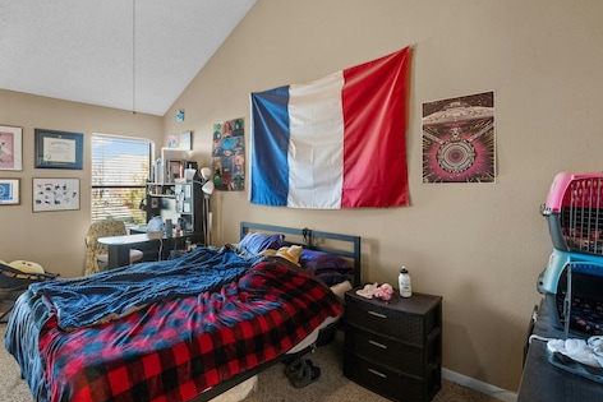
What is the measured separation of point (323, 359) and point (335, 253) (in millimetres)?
820

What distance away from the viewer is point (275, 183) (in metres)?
3.16

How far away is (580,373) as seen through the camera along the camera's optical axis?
1146 mm

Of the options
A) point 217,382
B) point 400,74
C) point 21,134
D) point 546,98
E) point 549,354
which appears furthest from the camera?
point 21,134

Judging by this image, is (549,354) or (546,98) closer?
(549,354)

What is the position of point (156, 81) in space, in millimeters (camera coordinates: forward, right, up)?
(3791, -1839, 1515)

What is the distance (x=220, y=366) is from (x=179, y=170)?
2823 mm

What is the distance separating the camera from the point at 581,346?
1227 mm

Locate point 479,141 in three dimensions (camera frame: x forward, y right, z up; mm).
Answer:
(2161, 1103, 387)

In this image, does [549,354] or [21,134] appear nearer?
[549,354]

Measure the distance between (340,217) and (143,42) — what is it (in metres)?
2.75

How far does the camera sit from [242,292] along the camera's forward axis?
2129 millimetres

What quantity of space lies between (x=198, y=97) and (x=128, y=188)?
174 cm

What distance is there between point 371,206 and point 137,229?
2.99 m

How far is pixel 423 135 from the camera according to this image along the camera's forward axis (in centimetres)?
236

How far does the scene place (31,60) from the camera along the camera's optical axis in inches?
115

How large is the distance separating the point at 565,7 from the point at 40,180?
492 cm

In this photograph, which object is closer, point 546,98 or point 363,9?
point 546,98

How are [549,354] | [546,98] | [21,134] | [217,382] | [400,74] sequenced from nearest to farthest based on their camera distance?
[549,354]
[217,382]
[546,98]
[400,74]
[21,134]

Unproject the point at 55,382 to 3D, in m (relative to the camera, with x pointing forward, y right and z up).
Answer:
(1.24, -1.01, -0.74)

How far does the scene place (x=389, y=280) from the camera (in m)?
2.60

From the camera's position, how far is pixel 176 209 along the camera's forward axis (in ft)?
13.1

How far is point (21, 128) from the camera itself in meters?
3.33
